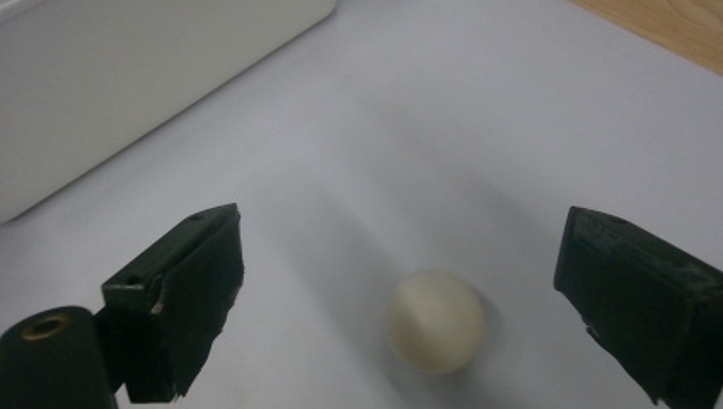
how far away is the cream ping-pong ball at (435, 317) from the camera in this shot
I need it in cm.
I'd say 13 centimeters.
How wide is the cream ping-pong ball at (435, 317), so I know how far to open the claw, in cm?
Somewhere near 4 centimeters.
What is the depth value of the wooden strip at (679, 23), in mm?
Maybe 256 millimeters.
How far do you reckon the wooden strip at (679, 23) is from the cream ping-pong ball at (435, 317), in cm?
Around 28 centimeters, point to point.
